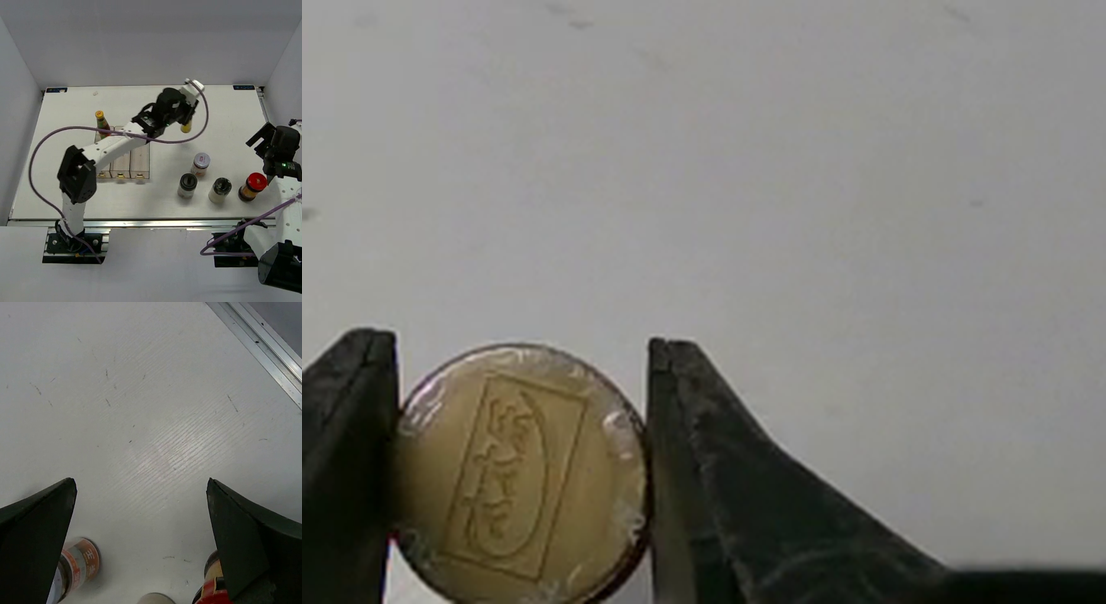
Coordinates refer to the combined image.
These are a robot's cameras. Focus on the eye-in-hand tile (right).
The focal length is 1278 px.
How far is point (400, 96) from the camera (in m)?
0.428
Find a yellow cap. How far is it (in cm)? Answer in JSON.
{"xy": [514, 479], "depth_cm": 13.0}
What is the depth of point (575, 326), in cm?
39.6
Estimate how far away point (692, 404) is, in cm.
11.9
